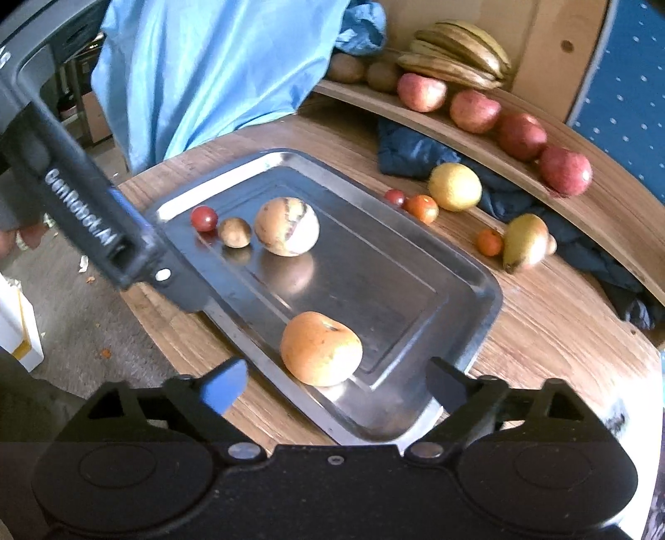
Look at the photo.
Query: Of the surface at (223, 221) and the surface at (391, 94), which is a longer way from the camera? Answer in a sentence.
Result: Checking the surface at (223, 221) against the surface at (391, 94), the farther from the camera turns out to be the surface at (391, 94).
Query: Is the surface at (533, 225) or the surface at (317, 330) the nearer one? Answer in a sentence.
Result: Of the two, the surface at (533, 225) and the surface at (317, 330), the one nearest the camera is the surface at (317, 330).
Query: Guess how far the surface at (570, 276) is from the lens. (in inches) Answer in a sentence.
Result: The surface at (570, 276) is at a depth of 11.9 inches.
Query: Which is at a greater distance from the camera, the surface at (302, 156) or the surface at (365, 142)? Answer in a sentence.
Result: As for the surface at (302, 156) and the surface at (365, 142), the farther away is the surface at (365, 142).
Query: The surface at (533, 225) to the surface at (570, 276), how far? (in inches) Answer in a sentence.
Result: The Euclidean distance from the surface at (533, 225) to the surface at (570, 276) measures 4.2 inches.
